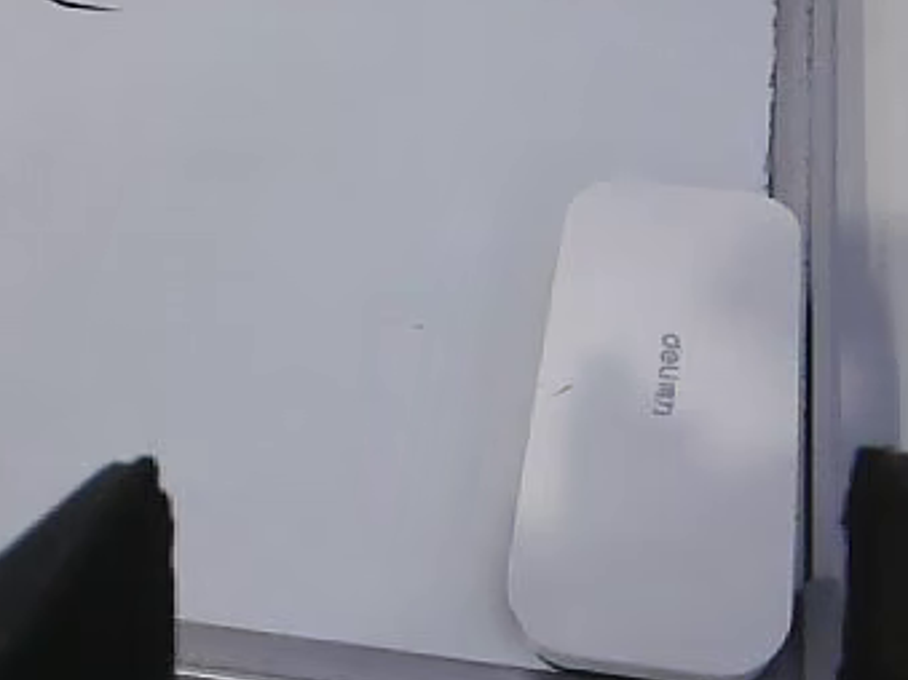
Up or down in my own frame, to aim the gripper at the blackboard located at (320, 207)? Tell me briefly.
It's down in the gripper's frame.
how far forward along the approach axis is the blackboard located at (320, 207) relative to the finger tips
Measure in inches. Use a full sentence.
The blackboard located at (320, 207) lies ahead of the gripper tips, along the gripper axis, by 10.3 inches.
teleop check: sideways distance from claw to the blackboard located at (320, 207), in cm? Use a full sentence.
To be in line with the blackboard located at (320, 207), the fingertips should slide 4.9 centimeters to the left.
